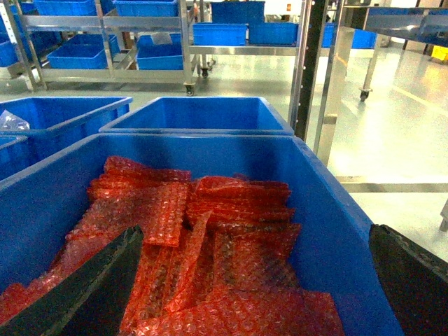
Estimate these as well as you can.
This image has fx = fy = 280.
> how far till the fingertips are even with the large blue bin at 44,201
(Unit: centimetres)
18.5 cm forward.
> Determine the left-right offset of the large blue bin at 44,201 from the fingertips. (Unit: centimetres)
It comes to 22.6 cm left.
